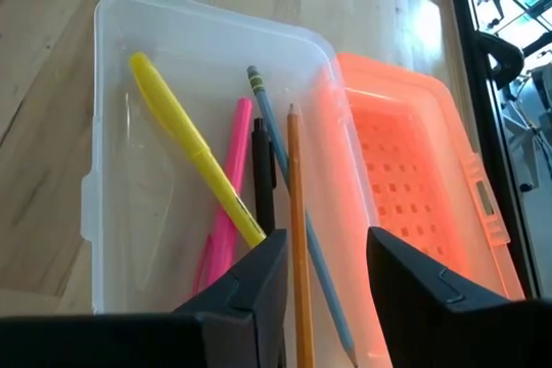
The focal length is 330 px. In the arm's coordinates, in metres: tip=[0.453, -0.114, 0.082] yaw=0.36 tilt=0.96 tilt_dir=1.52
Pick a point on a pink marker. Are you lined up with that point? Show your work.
Pink marker: at (217, 259)
Going straight down, the gripper lands at: (240, 283)
Gap right in the picture ≈ -0.016 m
Gap up in the picture ≈ 0.007 m
Picture right, in the arm's axes = (cos(yaw), sin(yaw)) = (cos(0.36), sin(0.36)) = (0.936, 0.352)
Picture up, in the arm's axes = (-sin(yaw), cos(yaw)) = (-0.352, 0.936)
Move = gap right × picture right + gap up × picture up = -0.016 × (0.936, 0.352) + 0.007 × (-0.352, 0.936) = (-0.017, 0.001) m
New position = tip + move = (0.453, -0.114) + (-0.017, 0.001) = (0.436, -0.113) m
Length of the move = √((-0.017)² + 0.001²) = 0.017 m
Lined up (within 0.02 m)? 0.017 < 0.02, so yes
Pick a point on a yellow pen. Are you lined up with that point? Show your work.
Yellow pen: at (162, 101)
Going straight down, the gripper lands at: (240, 283)
Gap right in the picture ≈ -0.057 m
Gap up in the picture ≈ 0.077 m
Picture right, in the arm's axes = (cos(yaw), sin(yaw)) = (cos(0.36), sin(0.36)) = (0.936, 0.352)
Picture up, in the arm's axes = (-sin(yaw), cos(yaw)) = (-0.352, 0.936)
Move = gap right × picture right + gap up × picture up = -0.057 × (0.936, 0.352) + 0.077 × (-0.352, 0.936) = (-0.080, 0.052) m
New position = tip + move = (0.453, -0.114) + (-0.080, 0.052) = (0.373, -0.062) m
Length of the move = √((-0.080)² + 0.052²) = 0.095 m
Lined up (within 0.02 m)? 0.095 ≥ 0.02, so no
